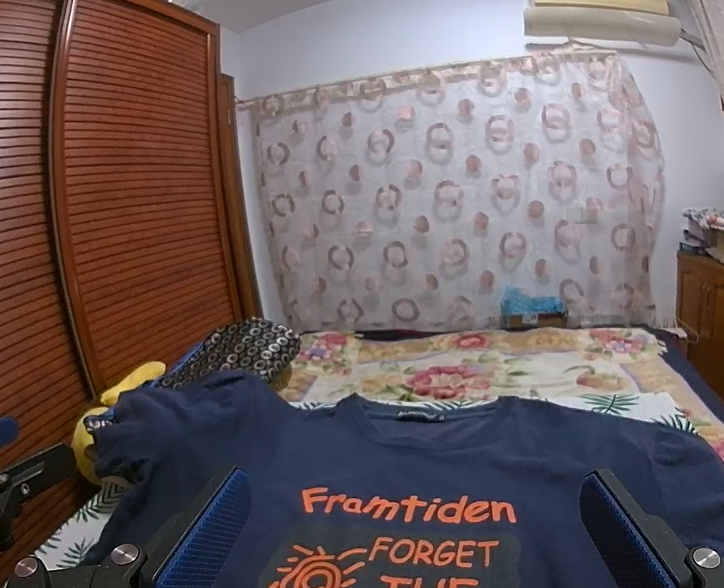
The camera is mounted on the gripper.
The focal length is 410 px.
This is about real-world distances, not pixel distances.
Q: Now find how far the point at (631, 52) is from the point at (647, 257).
A: about 1.19 metres
Q: Now find how far the point at (607, 378) is from the point at (371, 371).
A: about 0.77 metres
Q: Now find how far the point at (247, 341) is from the point at (101, 391).
A: about 0.60 metres
Q: Is the point at (371, 371) out past 0.67 metres from the camera? Answer yes or no.
A: yes
Q: Looking at this photo, what's the depth of the point at (647, 257)?
A: about 1.78 metres
